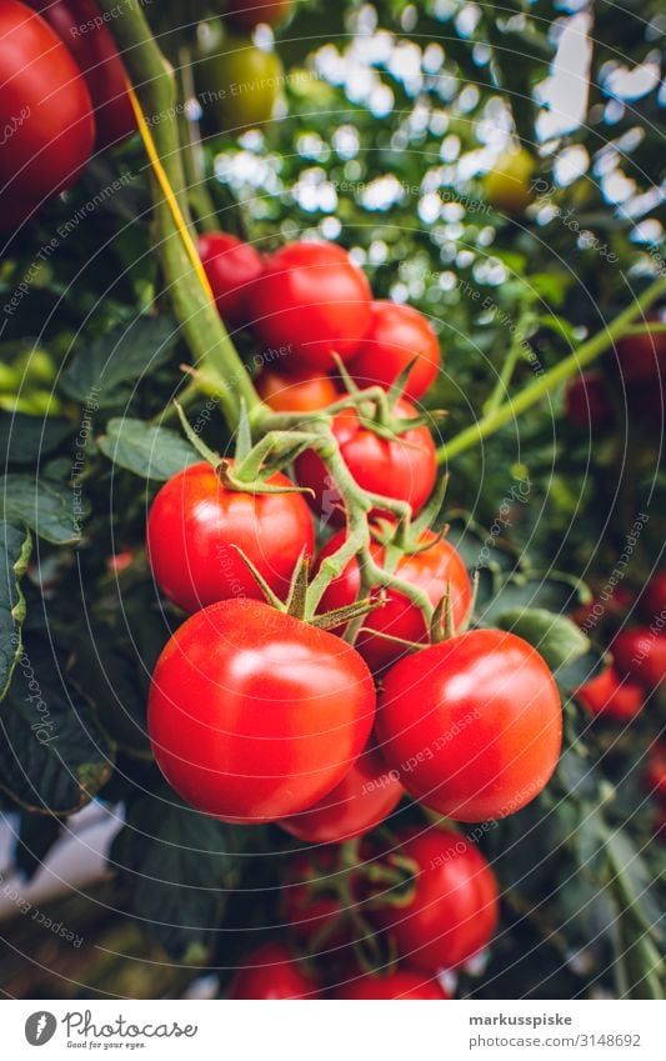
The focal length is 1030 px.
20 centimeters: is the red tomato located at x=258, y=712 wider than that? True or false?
False
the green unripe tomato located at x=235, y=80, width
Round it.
6 centimeters
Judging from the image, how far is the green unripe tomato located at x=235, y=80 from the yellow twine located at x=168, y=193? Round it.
23 centimeters
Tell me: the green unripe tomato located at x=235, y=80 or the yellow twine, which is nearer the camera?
The yellow twine
